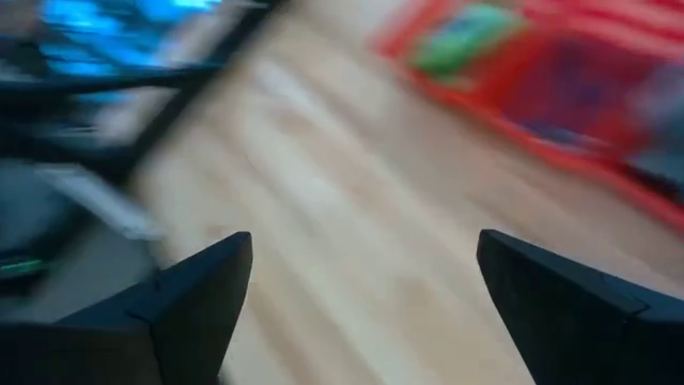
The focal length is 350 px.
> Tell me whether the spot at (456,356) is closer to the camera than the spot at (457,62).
yes
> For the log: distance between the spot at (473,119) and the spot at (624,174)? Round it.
0.13 m or so.
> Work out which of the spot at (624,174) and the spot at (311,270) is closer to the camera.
The spot at (624,174) is closer to the camera.
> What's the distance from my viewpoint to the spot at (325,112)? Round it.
The spot at (325,112) sits about 0.42 m away.
